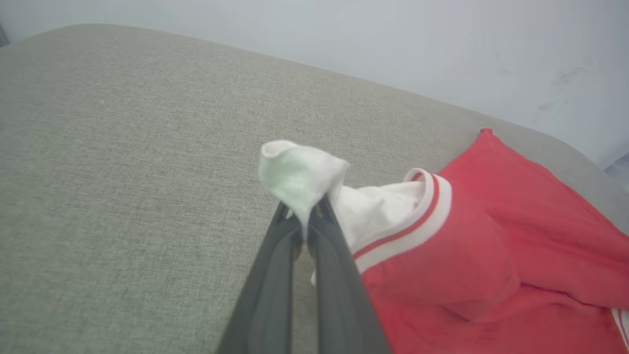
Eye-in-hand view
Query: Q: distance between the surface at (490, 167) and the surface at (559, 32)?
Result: 58.0 centimeters
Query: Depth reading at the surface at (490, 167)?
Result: 29.2 centimeters
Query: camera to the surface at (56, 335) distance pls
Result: 10.7 centimeters
